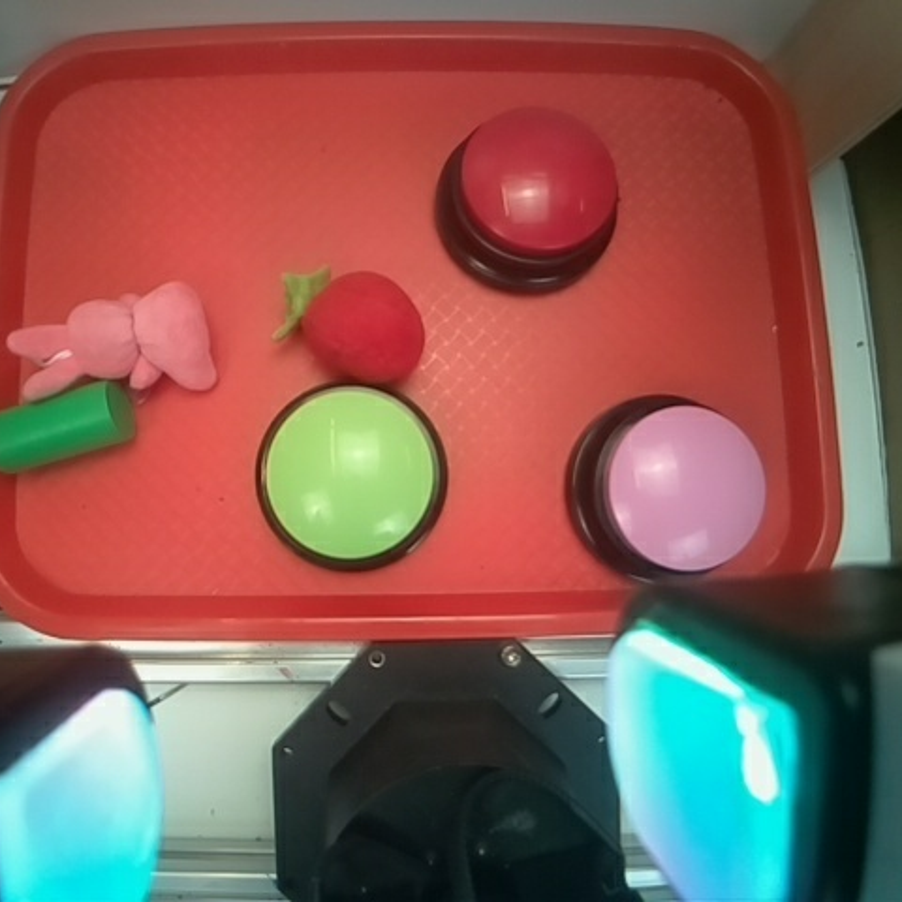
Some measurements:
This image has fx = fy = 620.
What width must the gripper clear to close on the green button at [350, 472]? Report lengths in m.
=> Roughly 0.080 metres.
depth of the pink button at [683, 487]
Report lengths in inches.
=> Roughly 10.3 inches.
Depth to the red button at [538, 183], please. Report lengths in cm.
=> Roughly 26.7 centimetres.
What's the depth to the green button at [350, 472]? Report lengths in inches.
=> Roughly 10.3 inches.
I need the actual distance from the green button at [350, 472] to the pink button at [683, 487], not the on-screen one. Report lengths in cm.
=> Roughly 14.1 centimetres.
